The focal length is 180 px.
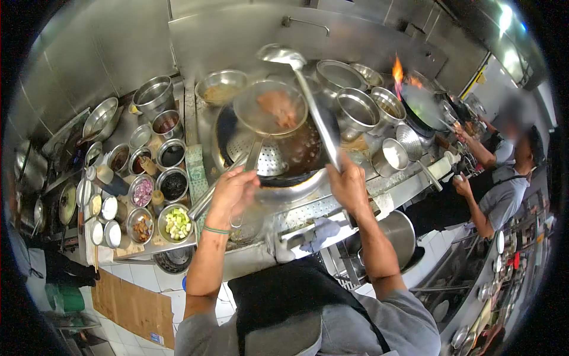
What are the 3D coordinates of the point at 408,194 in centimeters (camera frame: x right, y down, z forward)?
(64.8, 11.9, 77.1)

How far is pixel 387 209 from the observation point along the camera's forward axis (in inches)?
26.85

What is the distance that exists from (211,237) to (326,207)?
495mm

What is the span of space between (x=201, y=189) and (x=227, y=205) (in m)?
0.388

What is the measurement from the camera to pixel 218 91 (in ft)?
2.987

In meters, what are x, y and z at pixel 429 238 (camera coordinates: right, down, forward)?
(1.513, 0.680, 1.320)

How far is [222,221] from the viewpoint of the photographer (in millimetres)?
334

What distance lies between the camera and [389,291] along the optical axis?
0.286 m

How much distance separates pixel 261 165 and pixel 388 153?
60.2cm

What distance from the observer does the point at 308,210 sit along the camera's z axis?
69.3 cm

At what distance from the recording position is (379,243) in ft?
1.111

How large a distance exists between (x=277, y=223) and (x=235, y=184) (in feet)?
1.191

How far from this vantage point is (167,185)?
0.659 metres

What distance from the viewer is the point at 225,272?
52.0 centimetres

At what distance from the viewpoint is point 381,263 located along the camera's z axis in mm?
333

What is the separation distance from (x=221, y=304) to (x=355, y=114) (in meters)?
1.455

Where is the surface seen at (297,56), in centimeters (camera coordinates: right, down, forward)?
(3.6, -27.2, 37.2)

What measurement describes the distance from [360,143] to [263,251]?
69.1 centimetres
